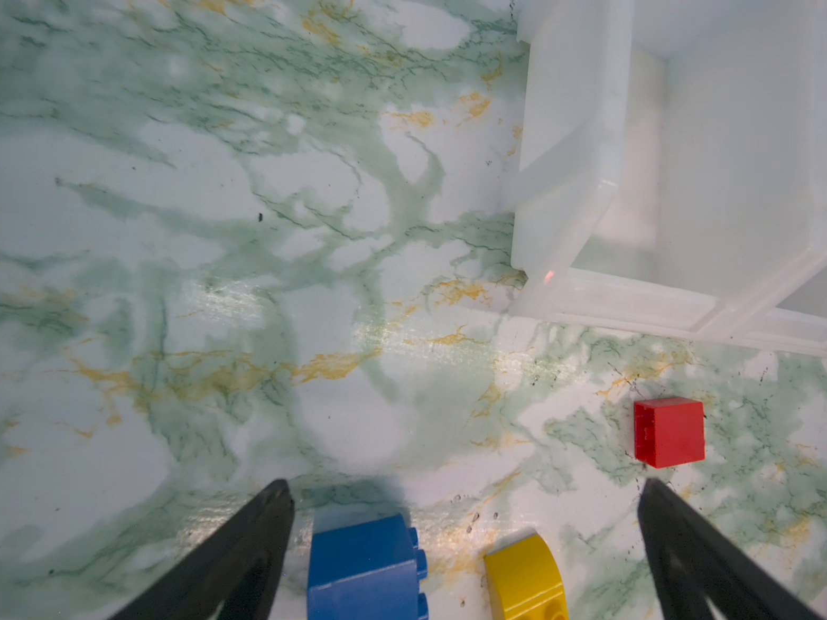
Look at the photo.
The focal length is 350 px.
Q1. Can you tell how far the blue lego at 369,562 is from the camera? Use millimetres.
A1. The blue lego at 369,562 sits about 135 mm away.

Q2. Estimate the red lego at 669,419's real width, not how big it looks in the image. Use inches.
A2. Probably around 1.6 in.

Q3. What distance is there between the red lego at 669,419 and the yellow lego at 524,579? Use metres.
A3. Roughly 0.113 m.

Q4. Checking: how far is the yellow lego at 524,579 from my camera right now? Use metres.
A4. Roughly 0.170 m from the viewpoint.

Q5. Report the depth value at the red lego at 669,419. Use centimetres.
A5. Maybe 20.4 cm.

